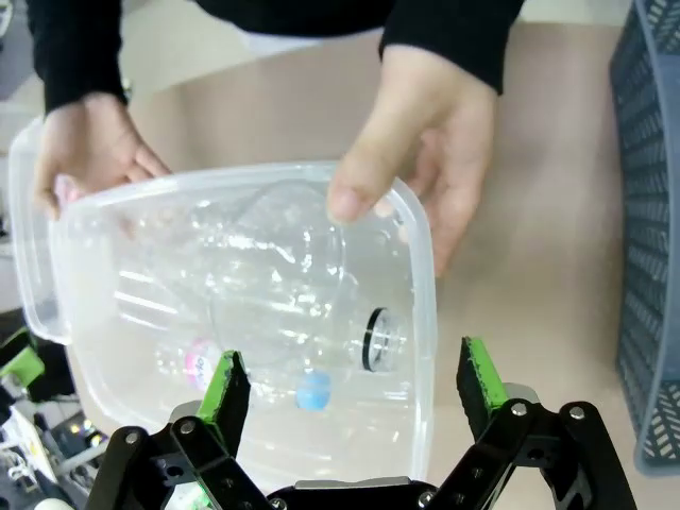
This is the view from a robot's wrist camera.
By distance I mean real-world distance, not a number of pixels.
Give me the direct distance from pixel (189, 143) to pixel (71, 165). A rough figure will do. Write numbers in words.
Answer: Seventeen centimetres.
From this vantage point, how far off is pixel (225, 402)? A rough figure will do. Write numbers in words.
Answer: Eleven centimetres.
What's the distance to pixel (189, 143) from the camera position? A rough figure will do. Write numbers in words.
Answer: Forty-two centimetres.
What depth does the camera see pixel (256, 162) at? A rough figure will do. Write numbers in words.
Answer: Thirty-eight centimetres.
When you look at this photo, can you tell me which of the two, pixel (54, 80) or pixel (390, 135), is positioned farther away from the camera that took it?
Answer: Pixel (54, 80).
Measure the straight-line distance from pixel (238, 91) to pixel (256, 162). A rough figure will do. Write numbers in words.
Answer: Eight centimetres.
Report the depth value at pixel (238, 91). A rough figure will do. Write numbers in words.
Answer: Thirty-eight centimetres.
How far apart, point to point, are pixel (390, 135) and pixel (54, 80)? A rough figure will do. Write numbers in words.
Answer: Twenty-nine centimetres.
